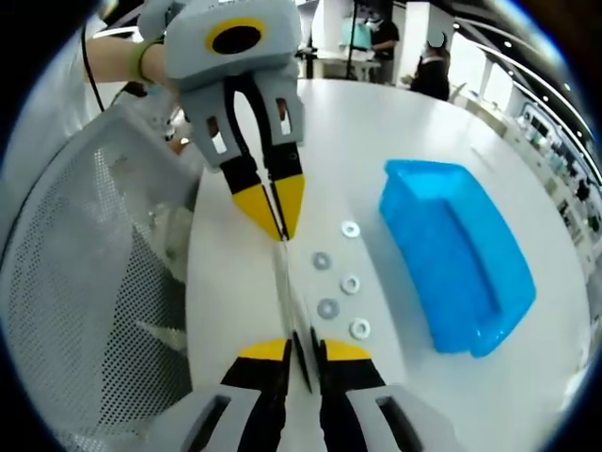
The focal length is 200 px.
The distance separating the container located at 456,250 and the tweezers located at 287,293 is roughly 17.8 centimetres.
The distance separating the washers located at 326,309 and the point at 372,298 is roughly 3.8 centimetres.
The distance separating the point at 181,282 and the point at 325,207 is roughly 16.1 centimetres.
The distance separating the point at 260,113 and the point at 293,92 is roughly 2.6 centimetres.
The distance separating the point at 351,272 and the point at 156,285 is roughly 17.7 centimetres.
Along the camera's viewing axis, the washers located at 326,309 is 14.2 centimetres out.
Of the container located at 456,250 and the point at 293,92, nearest the camera position is the point at 293,92.
In the comparison between the point at 260,113 and the point at 156,285, the closer to the camera is the point at 260,113.
